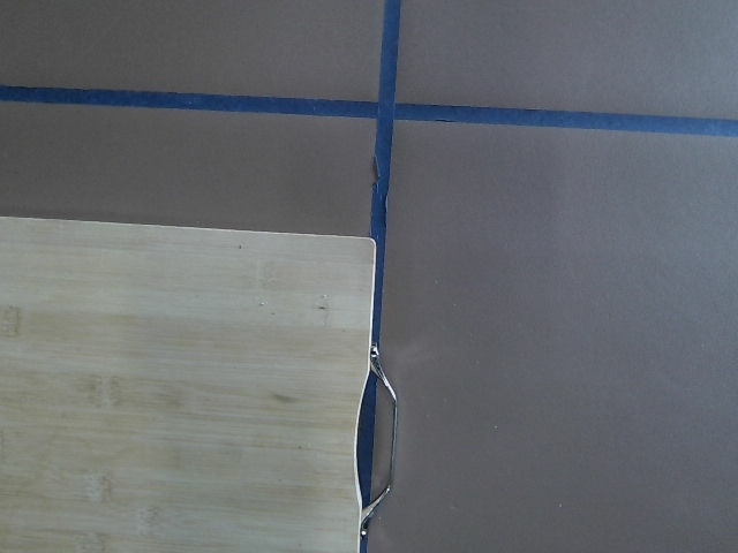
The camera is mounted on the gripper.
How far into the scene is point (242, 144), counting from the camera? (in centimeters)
About 33.9cm.
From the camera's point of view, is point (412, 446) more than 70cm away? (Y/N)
N
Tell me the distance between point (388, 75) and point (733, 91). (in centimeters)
~21.8cm
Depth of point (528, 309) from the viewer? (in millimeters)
I'd say 335mm.
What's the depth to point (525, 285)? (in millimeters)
Its depth is about 335mm.
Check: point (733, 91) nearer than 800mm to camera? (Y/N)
Y
